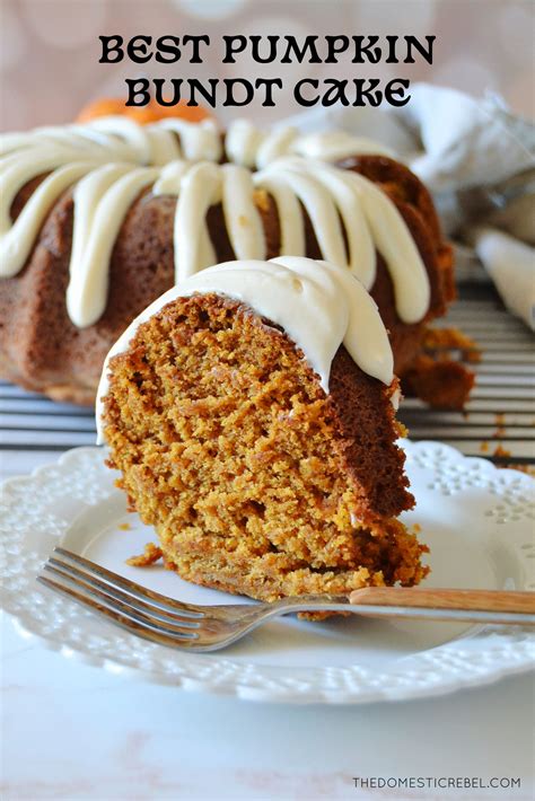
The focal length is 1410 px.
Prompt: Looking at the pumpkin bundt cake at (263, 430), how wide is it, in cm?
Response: Maybe 9.2 centimeters.

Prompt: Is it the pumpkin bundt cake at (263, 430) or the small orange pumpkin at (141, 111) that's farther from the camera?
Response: My answer is the small orange pumpkin.

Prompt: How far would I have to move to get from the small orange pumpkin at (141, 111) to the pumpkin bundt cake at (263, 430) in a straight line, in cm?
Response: Close to 44.9 centimeters.

